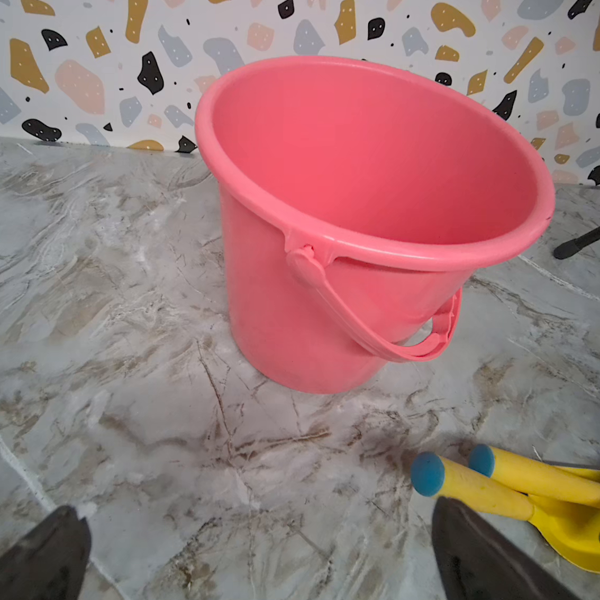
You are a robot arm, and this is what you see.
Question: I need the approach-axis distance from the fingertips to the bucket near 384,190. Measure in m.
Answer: 0.27 meters

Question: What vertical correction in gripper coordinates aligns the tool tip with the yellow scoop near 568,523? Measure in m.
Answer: 0.16 meters down

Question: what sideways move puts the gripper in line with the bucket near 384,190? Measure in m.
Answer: 0.11 meters to the right

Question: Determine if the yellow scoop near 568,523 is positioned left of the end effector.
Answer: no

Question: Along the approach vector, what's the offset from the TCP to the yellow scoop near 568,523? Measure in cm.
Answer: 11 centimeters

